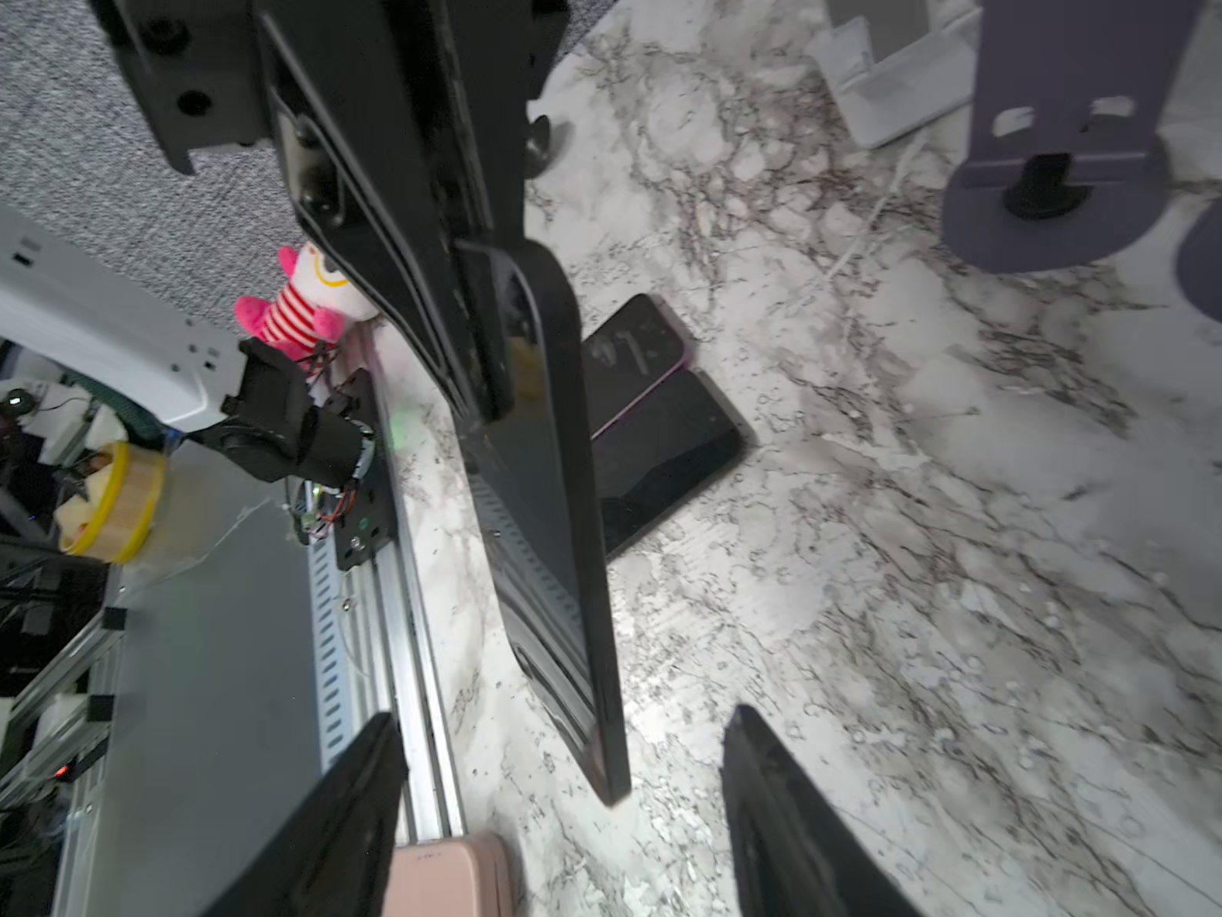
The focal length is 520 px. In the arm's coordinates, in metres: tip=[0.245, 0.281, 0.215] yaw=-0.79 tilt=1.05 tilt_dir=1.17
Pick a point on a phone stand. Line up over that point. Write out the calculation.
Phone stand: pixel (1069, 79)
Where the gripper would land: (775, 730)
Offset right in the image ≈ 0.164 m
Offset up in the image ≈ 0.208 m
Image right, in the arm's axes = (cos(yaw), sin(yaw)) = (cos(-0.79), sin(-0.79)) = (0.704, -0.710)
Image up, in the arm's axes = (-sin(yaw), cos(yaw)) = (0.710, 0.704)
Move = offset right · image right + offset up · image up = 0.164 · (0.704, -0.710) + 0.208 · (0.710, 0.704) = (0.263, 0.030) m
New position = tip + move = (0.245, 0.281) + (0.263, 0.030) = (0.508, 0.311) m
Distance to move = √(0.263² + 0.030²) = 0.265 m
Lined up before moving (within 0.02 m)? 0.265 ≥ 0.02, so no
